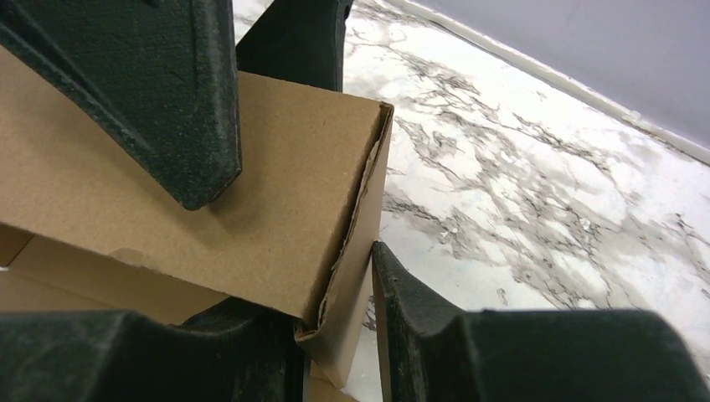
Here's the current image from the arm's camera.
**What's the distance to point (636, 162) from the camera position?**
336 mm.

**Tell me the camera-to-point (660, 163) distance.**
336 mm.

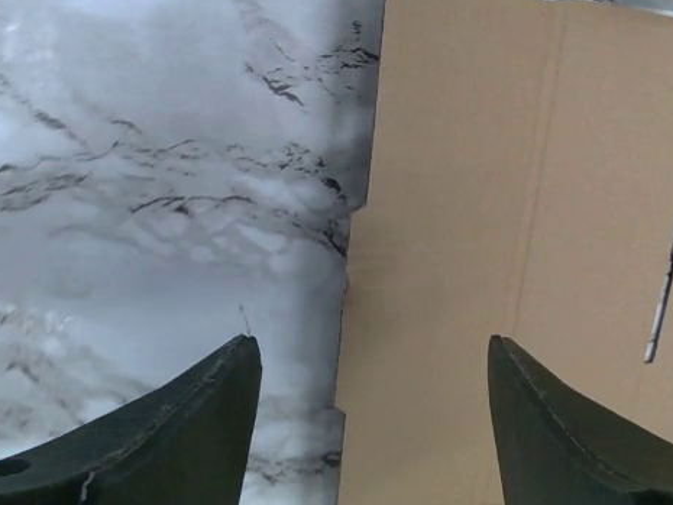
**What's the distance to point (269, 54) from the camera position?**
163 mm.

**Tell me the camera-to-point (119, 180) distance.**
162 mm.

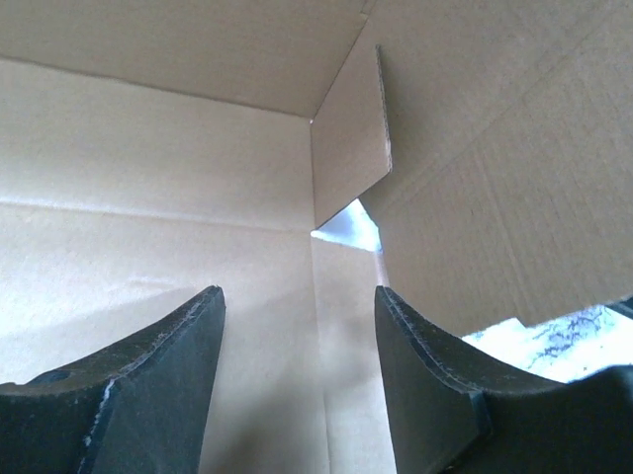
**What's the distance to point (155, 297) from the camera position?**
154 mm.

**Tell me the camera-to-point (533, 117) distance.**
116 mm.

